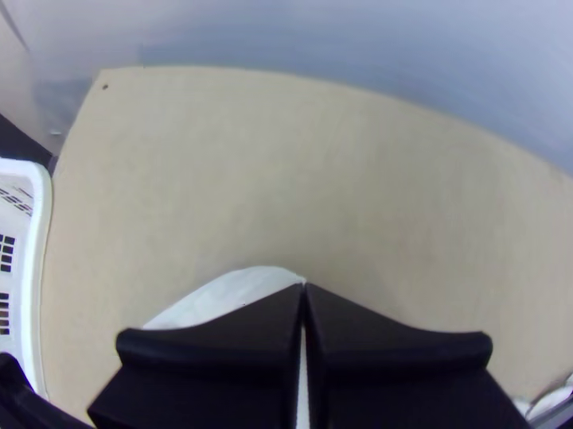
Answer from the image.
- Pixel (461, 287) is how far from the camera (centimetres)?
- I'd estimate 19.6 cm.
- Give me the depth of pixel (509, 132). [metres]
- Roughly 0.369 m from the viewpoint.
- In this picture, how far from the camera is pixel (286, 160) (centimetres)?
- Pixel (286, 160) sits about 21.5 cm away.
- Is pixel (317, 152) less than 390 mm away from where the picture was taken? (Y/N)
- Y
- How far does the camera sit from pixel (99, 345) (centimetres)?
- The depth is 16.8 cm.
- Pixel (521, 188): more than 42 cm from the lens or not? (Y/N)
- N
